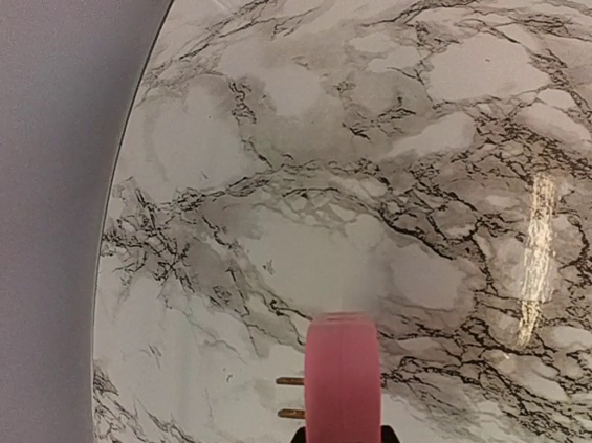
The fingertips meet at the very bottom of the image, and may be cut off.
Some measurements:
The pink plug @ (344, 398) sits 0.033 m from the gripper's fingertips.
